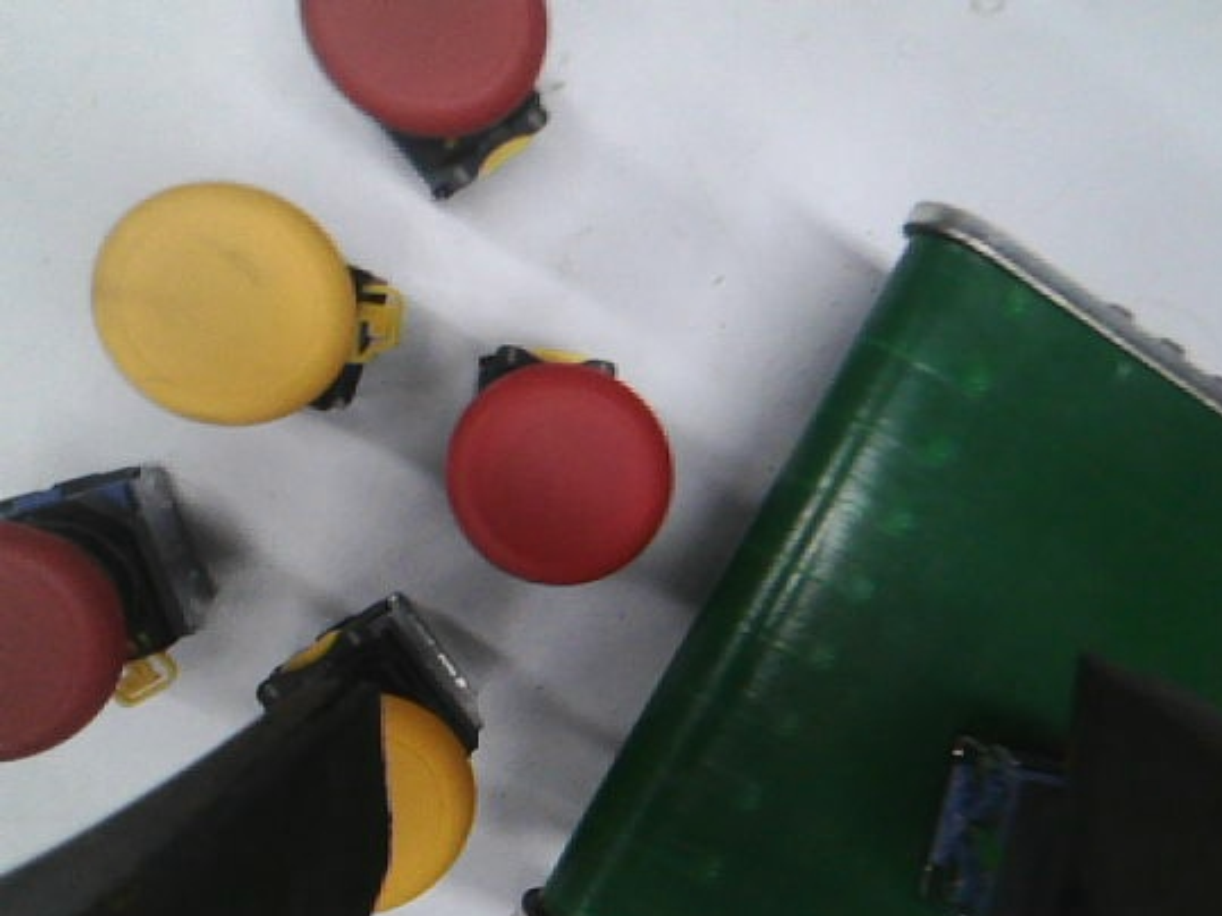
Q1. Could a parallel gripper set to 0.7 inches close around the red button at pixel (561, 475)? Write 1 for yes and 0 for no.
A1. 0

